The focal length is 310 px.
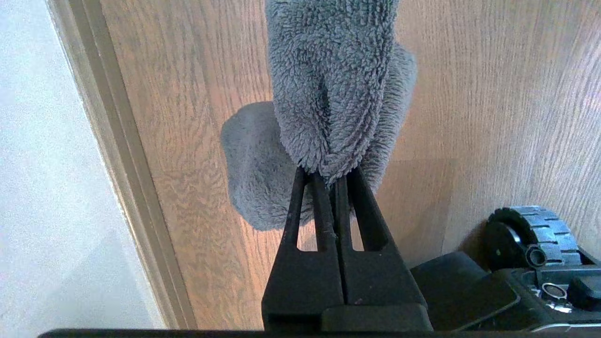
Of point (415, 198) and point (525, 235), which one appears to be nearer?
point (525, 235)

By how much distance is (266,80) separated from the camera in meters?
0.43

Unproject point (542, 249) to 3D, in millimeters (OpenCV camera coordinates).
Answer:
(298, 93, 373)

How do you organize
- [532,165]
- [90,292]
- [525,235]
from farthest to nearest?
[532,165], [525,235], [90,292]

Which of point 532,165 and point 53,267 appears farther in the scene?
point 532,165

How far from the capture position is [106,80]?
15.49 inches

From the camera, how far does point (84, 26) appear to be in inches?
14.22

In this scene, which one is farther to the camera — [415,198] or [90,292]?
[415,198]

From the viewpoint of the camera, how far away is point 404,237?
557 millimetres

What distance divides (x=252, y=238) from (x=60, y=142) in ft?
1.05

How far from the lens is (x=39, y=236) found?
1.012 ft

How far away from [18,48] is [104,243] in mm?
241

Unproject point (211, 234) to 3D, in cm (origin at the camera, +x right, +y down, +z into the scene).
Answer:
(-15.8, 10.7, 54.6)

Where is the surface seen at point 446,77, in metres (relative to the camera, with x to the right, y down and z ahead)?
(0.209, -0.138, 0.435)

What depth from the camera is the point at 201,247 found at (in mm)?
558

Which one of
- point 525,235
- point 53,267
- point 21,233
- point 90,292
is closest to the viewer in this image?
point 21,233

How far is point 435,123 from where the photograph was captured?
46.5cm

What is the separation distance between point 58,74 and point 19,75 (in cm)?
4.7

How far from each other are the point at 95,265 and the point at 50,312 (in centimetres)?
7.3

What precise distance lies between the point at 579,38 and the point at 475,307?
385mm

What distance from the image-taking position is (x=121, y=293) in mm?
438

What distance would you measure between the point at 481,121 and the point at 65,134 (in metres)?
0.55

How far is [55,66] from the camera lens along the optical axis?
0.33 meters
